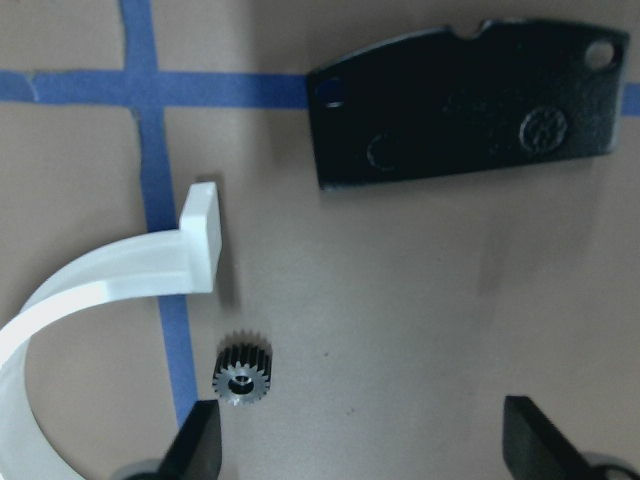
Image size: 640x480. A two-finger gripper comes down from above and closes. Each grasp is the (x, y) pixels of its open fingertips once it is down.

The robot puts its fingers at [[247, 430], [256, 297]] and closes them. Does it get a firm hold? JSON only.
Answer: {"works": true}

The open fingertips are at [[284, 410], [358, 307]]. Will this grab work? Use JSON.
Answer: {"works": false, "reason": "misses"}

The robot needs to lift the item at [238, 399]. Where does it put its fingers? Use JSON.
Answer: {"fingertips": [[185, 362], [299, 375]]}

